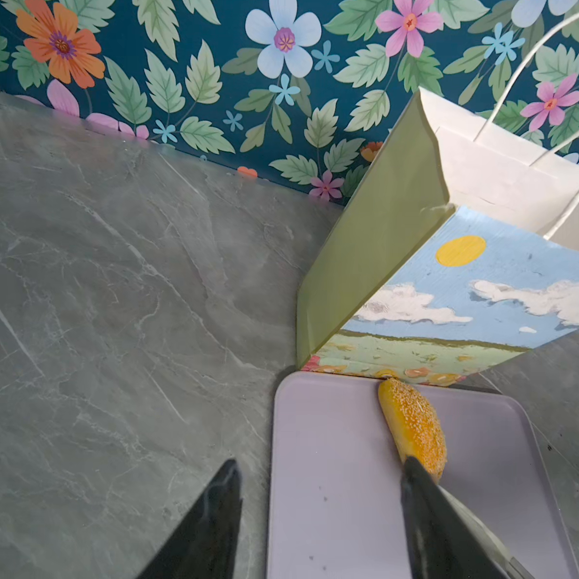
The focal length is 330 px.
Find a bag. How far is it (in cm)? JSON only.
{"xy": [484, 250], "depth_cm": 20.4}
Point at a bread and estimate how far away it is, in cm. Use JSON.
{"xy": [409, 413], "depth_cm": 36.5}
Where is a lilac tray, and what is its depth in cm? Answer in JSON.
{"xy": [334, 521], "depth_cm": 32.1}
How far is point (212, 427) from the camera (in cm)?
32.2
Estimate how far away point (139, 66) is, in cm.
41.3
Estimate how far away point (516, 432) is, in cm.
46.7
